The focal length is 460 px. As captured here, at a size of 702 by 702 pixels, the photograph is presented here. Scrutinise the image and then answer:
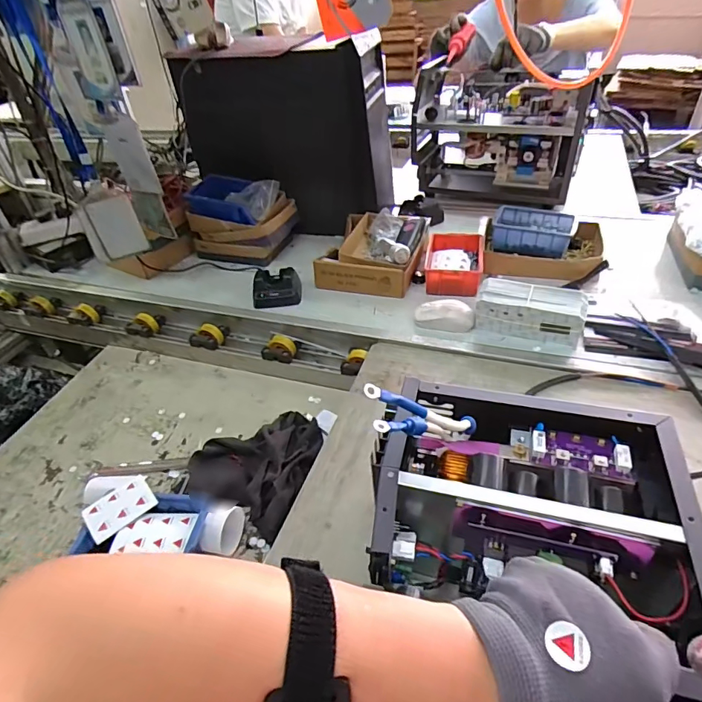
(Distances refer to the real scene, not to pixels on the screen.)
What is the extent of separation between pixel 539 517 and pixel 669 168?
4.080 feet

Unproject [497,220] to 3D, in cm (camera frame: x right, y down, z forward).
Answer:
(28.8, -25.6, 90.1)

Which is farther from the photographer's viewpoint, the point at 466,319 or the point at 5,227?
the point at 5,227

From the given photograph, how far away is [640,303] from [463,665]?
2.276 ft

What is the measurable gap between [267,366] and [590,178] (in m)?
0.976

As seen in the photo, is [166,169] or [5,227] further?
[166,169]

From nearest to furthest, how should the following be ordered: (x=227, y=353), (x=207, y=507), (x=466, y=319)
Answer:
(x=207, y=507) < (x=466, y=319) < (x=227, y=353)

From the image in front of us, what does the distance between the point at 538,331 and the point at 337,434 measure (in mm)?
337

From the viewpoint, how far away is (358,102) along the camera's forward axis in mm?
833

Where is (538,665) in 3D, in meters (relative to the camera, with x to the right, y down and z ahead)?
(0.085, 0.143, 0.208)

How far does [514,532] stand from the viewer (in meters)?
0.360

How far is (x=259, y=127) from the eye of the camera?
0.875 m

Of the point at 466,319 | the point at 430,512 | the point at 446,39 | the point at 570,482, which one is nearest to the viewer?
the point at 570,482

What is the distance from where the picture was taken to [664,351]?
2.086 feet

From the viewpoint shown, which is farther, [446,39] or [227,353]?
[446,39]

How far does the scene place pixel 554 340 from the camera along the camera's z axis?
0.679 metres

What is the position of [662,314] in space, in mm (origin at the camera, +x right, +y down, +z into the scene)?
(470, -56, 692)

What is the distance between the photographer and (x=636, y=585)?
34.9cm

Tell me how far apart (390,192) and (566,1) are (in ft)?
2.520

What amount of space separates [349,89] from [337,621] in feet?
2.809

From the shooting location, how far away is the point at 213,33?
0.842 metres

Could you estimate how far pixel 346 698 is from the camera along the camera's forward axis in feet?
0.638

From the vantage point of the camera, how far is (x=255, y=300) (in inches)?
32.32
